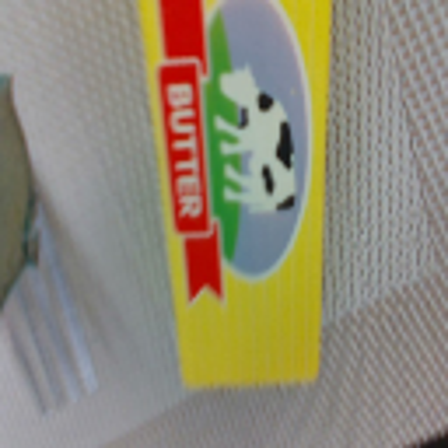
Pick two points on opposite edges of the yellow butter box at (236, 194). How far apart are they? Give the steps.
Real span ≈ 3.0 cm
Opposite edges: (162, 194), (323, 194)
Apparent span = 323 - 162 = 161 px
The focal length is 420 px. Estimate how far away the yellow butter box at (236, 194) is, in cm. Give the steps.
Depth = focal length · real span / apparent span = 420 · 3.0 / 161 = 7.8 cm
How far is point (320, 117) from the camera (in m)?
0.075
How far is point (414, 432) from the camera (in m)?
0.114
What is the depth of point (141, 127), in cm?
9.4
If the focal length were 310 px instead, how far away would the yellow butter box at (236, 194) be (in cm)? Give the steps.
Depth = focal length · real span / apparent span = 310 · 3.0 / 161 = 5.8 cm
